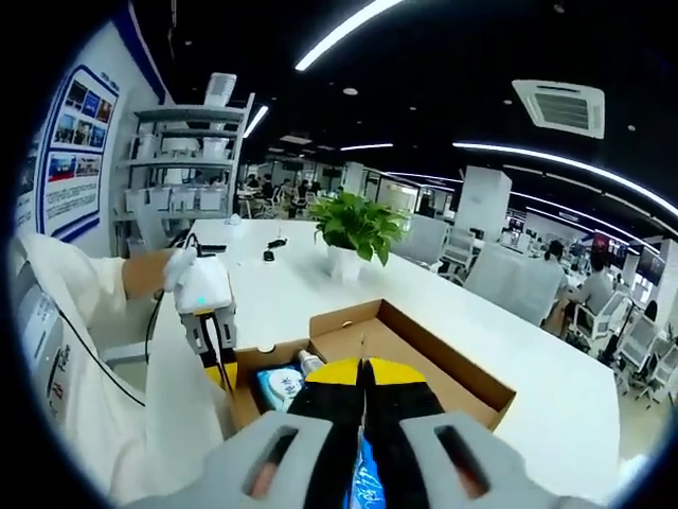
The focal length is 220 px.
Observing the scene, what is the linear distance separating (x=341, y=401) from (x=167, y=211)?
105.83 inches

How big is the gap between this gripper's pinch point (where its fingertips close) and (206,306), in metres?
0.191

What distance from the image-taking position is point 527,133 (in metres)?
2.059

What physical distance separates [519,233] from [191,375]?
5659 millimetres

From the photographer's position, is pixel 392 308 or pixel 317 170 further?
pixel 317 170

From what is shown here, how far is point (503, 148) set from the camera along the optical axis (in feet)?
9.357

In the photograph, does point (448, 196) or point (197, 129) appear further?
point (448, 196)

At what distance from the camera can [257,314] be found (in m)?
0.526

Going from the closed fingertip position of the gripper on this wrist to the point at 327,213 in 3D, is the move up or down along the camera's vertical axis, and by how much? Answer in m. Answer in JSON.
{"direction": "up", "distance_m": 0.213}

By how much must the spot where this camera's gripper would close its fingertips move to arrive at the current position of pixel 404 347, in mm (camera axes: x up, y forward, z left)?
(-96, 226, -68)

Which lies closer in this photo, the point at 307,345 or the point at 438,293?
the point at 307,345

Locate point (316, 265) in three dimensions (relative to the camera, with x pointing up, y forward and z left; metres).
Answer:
(-0.032, 0.962, 0.179)

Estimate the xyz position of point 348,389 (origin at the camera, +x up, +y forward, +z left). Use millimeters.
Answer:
(-50, 74, 4)

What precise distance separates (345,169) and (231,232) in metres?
4.228

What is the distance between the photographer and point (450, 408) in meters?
0.231

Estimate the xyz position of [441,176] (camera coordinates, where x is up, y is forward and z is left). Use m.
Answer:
(1.891, 4.673, -1.942)

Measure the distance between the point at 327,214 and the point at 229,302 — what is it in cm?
58.9

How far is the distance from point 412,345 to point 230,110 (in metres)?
2.470

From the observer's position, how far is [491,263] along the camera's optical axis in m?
0.977

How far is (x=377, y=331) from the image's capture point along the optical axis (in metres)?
0.389

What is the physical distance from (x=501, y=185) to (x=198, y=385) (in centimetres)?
588.4

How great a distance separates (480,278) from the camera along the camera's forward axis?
1.008 metres

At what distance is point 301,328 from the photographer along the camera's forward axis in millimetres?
521

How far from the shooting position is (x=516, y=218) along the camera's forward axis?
14.160 ft

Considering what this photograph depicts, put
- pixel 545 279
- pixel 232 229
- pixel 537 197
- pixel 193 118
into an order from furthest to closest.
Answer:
pixel 537 197 > pixel 193 118 > pixel 232 229 > pixel 545 279

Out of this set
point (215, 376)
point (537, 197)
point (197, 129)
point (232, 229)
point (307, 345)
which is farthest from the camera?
point (537, 197)

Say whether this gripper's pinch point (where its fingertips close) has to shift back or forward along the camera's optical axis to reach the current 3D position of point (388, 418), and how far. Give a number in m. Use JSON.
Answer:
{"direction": "back", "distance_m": 0.070}
